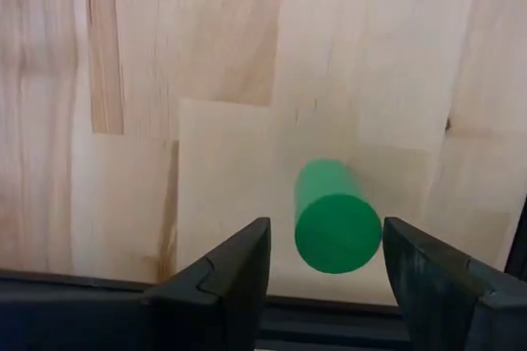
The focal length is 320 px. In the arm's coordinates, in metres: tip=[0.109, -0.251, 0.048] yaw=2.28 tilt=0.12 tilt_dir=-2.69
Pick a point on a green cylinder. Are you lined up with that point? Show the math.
Green cylinder: pixel (337, 219)
Where the gripper would land: (331, 233)
Gap right in the picture ~ 0.002 m
Gap up in the picture ~ 0.007 m
Picture right, in the arm's axes = (cos(yaw), sin(yaw)) = (cos(2.28), sin(2.28)) = (-0.651, 0.759)
Picture up, in the arm's axes = (-sin(yaw), cos(yaw)) = (-0.759, -0.651)
Move = gap right * picture right + gap up * picture up = 0.002 * (-0.651, 0.759) + 0.007 * (-0.759, -0.651) = (-0.007, -0.003) m
Target = tip + move = (0.109, -0.251) + (-0.007, -0.003) = (0.102, -0.254) m
Distance to move = sqrt((-0.007)**2 + (-0.003)**2) = 0.008 m
Lined up (within 0.02 m)? 0.008 < 0.02, so yes
